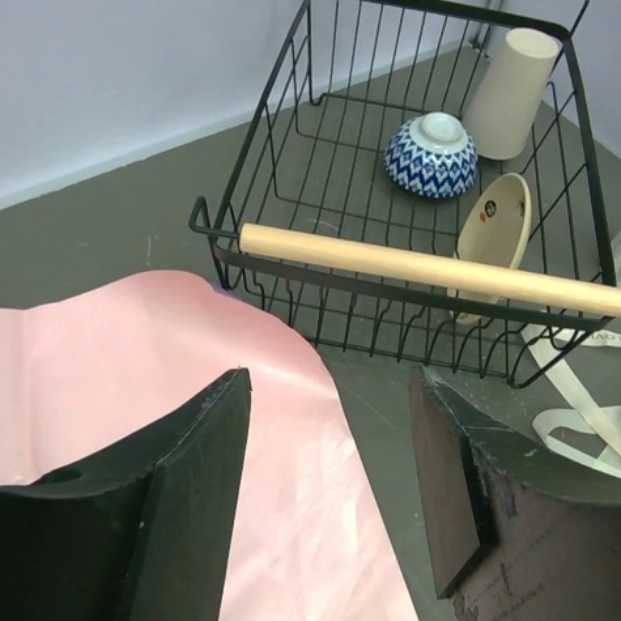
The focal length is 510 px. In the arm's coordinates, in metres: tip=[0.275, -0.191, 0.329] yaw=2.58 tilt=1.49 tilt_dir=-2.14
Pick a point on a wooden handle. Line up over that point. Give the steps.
Wooden handle: at (286, 245)
Where the gripper would land: (296, 565)
Error right in the picture ~ -0.019 m
Error up in the picture ~ 0.150 m
Picture right, in the arm's axes = (cos(yaw), sin(yaw)) = (cos(2.58), sin(2.58)) = (-0.846, 0.533)
Picture up, in the arm's axes = (-sin(yaw), cos(yaw)) = (-0.533, -0.846)
Move = error right * picture right + error up * picture up = -0.019 * (-0.846, 0.533) + 0.150 * (-0.533, -0.846) = (-0.064, -0.137) m
Target = tip + move = (0.275, -0.191) + (-0.064, -0.137) = (0.211, -0.328) m
Length of the move = sqrt((-0.064)**2 + (-0.137)**2) = 0.151 m
Lined up before the move (within 0.02 m)? 0.151 >= 0.02, so no
